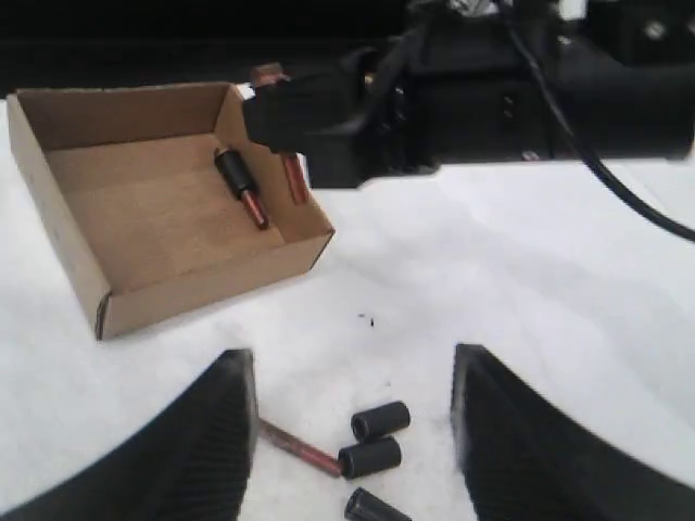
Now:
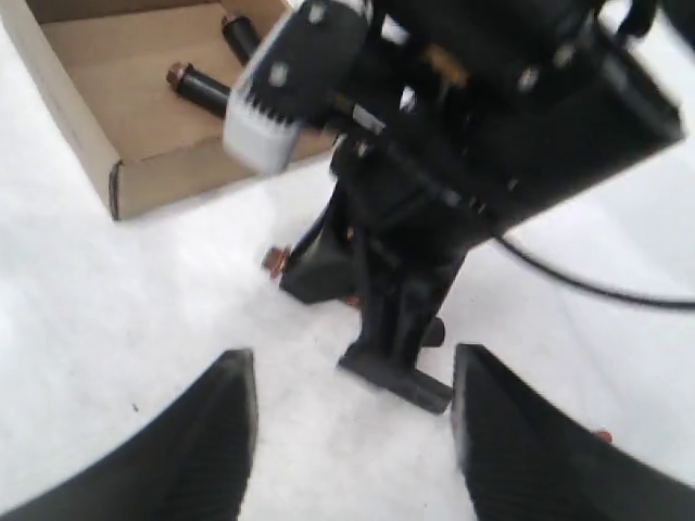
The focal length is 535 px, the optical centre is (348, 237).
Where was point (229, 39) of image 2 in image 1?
[221, 169]
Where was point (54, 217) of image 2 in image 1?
[41, 338]
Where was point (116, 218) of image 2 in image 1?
[100, 339]
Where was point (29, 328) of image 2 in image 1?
[6, 451]
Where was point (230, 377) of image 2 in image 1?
on the gripper
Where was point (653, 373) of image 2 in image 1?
hidden
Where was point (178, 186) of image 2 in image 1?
[162, 309]
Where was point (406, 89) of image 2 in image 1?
moved
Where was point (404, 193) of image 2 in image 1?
moved
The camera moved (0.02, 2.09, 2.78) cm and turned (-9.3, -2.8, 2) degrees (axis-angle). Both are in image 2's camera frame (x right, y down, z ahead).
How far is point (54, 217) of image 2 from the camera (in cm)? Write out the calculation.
Match in image 1: (41, 338)
Lens distortion: small
Without the rotation = (41, 338) rotated by (9.3, 2.8, -2) degrees = (82, 258)
Disparity in y = 258 - 217 = 41 px
Pixels from centre = 258 - 237 = 21 px
Depth = (focal length * move down - pixels from centre * move ahead) / disparity = (535 * 2.09 - 21 * 2.78) / 41 = (1118.15 - 58.38) / 41 = 1059.77 / 41 = 25.8 cm
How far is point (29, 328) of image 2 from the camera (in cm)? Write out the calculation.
Match in image 1: (6, 451)
Lens distortion: small
Without the rotation = (6, 451) rotated by (9.3, 2.8, -2) degrees = (63, 361)
Disparity in x = 63 - 29 = 34 px
Pixels from centre = 63 - 348 = -285 px
Depth = (focal length * move right - pixels from centre * move ahead) / disparity = (535 * 0.02 - (-285) * 2.78) / 34 = (10.7 - (-792.3)) / 34 = 803 / 34 = 23.6 cm
